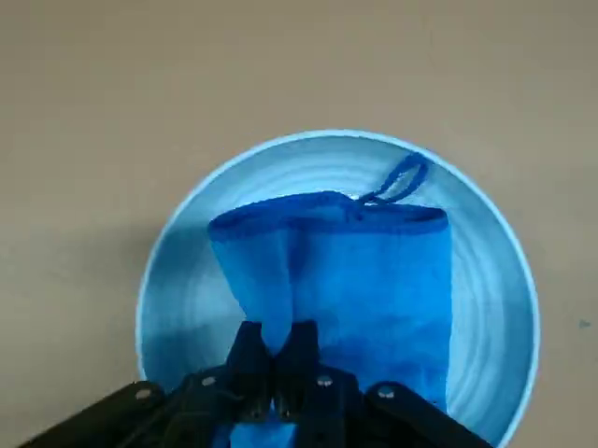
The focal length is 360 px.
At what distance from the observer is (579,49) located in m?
0.202

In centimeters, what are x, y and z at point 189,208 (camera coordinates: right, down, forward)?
(-5.6, -1.0, 17.9)

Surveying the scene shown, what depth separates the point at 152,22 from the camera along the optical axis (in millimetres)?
208

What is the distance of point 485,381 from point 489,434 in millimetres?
25

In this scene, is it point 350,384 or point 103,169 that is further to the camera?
point 103,169

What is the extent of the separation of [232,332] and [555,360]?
18.2 cm

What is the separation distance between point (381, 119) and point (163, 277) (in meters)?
0.146

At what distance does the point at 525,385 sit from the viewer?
0.572 ft

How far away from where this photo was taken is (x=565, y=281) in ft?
0.660

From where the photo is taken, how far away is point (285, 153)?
0.601 feet

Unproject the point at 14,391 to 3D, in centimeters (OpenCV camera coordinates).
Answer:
(-16.5, 9.4, 20.6)

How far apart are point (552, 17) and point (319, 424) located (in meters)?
0.246

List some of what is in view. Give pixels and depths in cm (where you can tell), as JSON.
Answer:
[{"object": "blue cloth", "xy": [346, 281]}, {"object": "plastic plate", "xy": [188, 281], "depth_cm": 19.3}]

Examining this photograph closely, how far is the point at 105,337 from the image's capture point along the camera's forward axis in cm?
20.6

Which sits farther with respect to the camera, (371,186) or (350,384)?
(371,186)

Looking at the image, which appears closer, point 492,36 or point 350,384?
point 350,384

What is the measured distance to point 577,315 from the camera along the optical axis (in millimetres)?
201

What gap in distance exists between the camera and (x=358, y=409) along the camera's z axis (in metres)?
0.093
